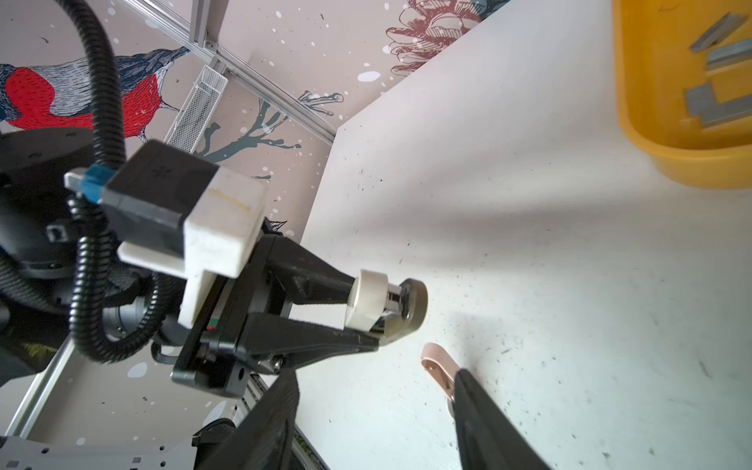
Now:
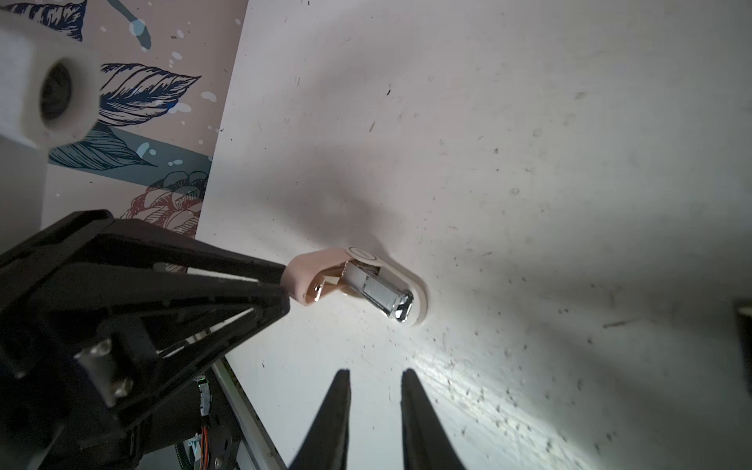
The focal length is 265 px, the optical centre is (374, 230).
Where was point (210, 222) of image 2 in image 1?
hidden
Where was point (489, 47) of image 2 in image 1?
[452, 230]
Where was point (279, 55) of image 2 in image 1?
[343, 214]
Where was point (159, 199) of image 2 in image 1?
hidden
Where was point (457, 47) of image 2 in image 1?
[439, 227]
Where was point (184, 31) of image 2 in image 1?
[281, 197]
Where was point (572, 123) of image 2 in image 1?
[484, 266]
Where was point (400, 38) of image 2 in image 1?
[413, 218]
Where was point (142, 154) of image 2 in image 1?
hidden
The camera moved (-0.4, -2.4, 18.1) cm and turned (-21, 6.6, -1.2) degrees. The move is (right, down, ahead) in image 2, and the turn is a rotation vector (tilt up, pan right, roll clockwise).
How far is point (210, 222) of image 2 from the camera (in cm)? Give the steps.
In image 1: hidden, so can't triangulate
Depth by eye ≈ 46.8 cm
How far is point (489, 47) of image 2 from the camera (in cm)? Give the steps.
In image 1: (452, 230)
Lens distortion: small, but non-square pixels can throw off triangulation
Depth by eye ≈ 15.7 cm
